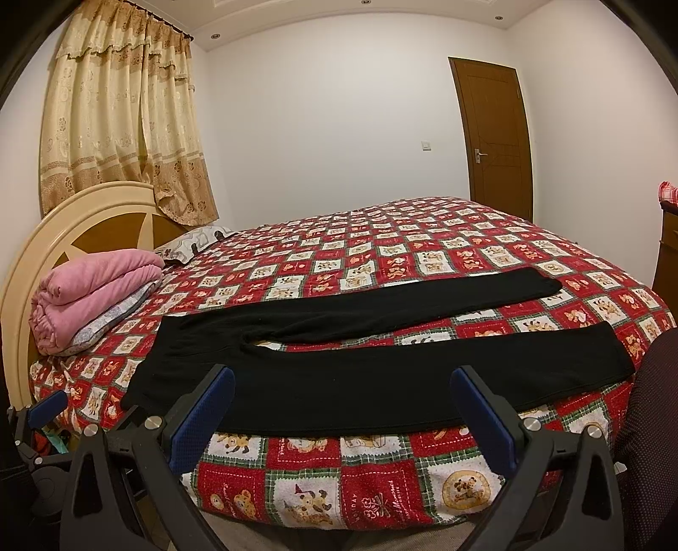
Work out how far the spot at pixel column 440, row 428 is from the spot at pixel column 421, row 244. Use centimeters. Answer in a sentence.
Going straight from the spot at pixel column 440, row 428 to the spot at pixel column 421, row 244 covers 57.8 centimeters.

Depth reading at the spot at pixel column 382, row 155? Use centimeters. Answer in a sentence.
The distance from the camera to the spot at pixel column 382, row 155 comes out to 224.5 centimeters.

Which object lies further away from the lens, the spot at pixel column 440, row 428 or the spot at pixel column 149, row 318? Answer in a sentence.
Depth comparison of the spot at pixel column 440, row 428 and the spot at pixel column 149, row 318: the farther is the spot at pixel column 149, row 318.

the spot at pixel column 513, row 172 further than 100 centimeters from cam
Reply YES or NO.
YES.

The spot at pixel column 123, row 329 vs the spot at pixel column 557, row 230: is the first one farther from the camera? Reply YES or NO.
NO.

How far back from the lens is the spot at pixel column 421, row 244? Use centimeters. Answer in a sentence.
The camera sees the spot at pixel column 421, row 244 at a depth of 72.9 centimeters.

